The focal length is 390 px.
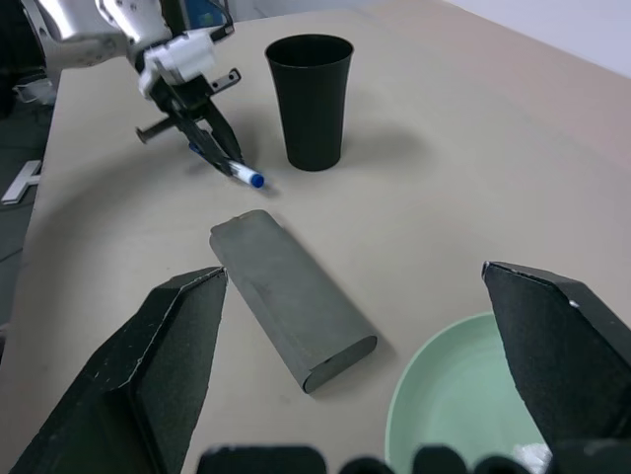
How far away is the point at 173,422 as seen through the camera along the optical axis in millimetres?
71

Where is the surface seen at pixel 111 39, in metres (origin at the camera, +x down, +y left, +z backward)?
(-0.175, 0.176, -0.341)

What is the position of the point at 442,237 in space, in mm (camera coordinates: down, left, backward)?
(0, -111, -327)

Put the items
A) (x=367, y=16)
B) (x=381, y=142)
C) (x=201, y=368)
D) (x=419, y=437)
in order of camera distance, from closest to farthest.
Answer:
(x=201, y=368) → (x=419, y=437) → (x=381, y=142) → (x=367, y=16)

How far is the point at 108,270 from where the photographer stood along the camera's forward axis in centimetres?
32.2

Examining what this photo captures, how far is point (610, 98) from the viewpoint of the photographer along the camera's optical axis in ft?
1.567

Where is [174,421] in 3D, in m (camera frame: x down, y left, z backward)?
(0.034, 0.025, -0.071)

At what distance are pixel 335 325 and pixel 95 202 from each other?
281 mm

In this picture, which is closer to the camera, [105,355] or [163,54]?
[105,355]

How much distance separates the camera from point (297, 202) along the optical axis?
0.367 meters

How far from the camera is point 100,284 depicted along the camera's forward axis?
1.025ft

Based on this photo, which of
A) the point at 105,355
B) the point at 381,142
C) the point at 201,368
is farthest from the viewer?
the point at 381,142

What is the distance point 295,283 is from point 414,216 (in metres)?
0.134

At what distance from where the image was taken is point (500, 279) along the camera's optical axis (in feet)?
0.317

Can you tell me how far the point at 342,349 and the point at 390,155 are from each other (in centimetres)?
24.3

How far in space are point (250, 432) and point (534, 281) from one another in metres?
0.199

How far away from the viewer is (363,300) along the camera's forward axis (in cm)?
28.6

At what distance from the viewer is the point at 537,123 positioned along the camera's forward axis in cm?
44.5

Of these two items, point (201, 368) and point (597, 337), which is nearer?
point (597, 337)

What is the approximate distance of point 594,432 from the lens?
0.065 meters

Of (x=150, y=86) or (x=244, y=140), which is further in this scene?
(x=244, y=140)

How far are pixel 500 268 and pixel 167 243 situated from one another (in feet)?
0.981

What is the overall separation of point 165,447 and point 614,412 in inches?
2.94
